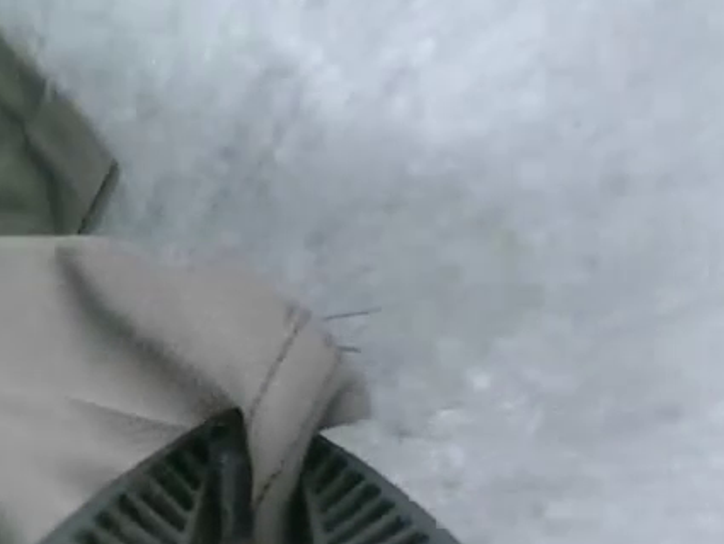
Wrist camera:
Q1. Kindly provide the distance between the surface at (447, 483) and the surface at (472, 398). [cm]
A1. 3 cm

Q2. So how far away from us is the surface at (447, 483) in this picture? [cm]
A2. 28 cm

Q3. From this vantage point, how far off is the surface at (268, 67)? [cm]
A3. 25 cm

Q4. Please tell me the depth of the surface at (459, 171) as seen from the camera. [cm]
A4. 27 cm

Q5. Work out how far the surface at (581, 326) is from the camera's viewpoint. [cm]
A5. 29 cm

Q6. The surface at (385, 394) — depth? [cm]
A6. 27 cm

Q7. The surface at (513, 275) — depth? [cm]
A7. 28 cm

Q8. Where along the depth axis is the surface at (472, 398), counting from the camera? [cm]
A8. 28 cm

